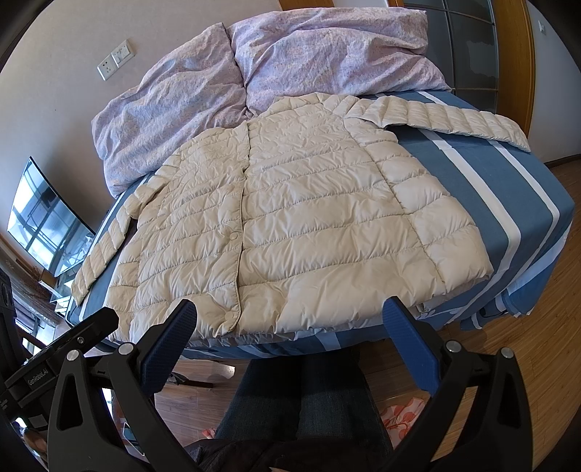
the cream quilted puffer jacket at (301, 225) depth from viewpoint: 24 cm
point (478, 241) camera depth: 16 cm
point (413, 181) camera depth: 23 cm
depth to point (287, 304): 19 cm
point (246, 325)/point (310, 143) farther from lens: point (310, 143)
